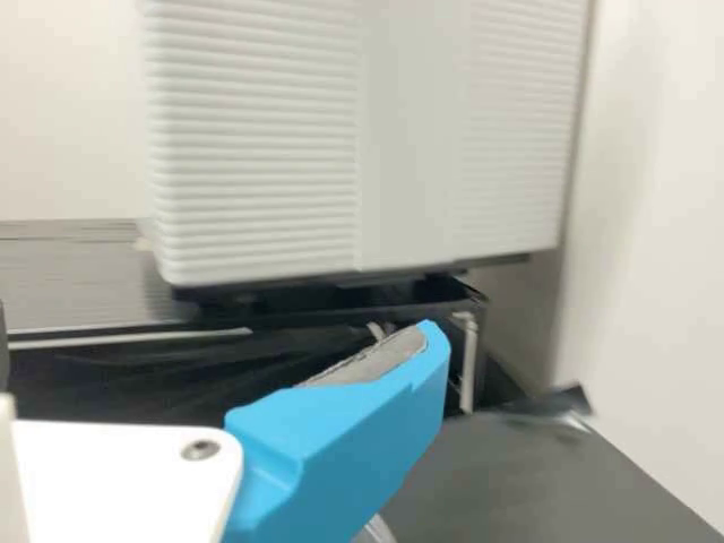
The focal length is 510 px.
the point at (376, 131) distance from viewpoint ... 34 centimeters
3D dist the point at (608, 404) to the point at (597, 310) ... 8 centimeters
viewer distance to the point at (597, 310) ... 42 centimeters
the point at (608, 404) depth (from camera) ... 42 centimeters
depth order the point at (112, 221) vs the point at (529, 251) - farther ... the point at (112, 221)
measured depth of the point at (553, 88) ... 38 centimeters
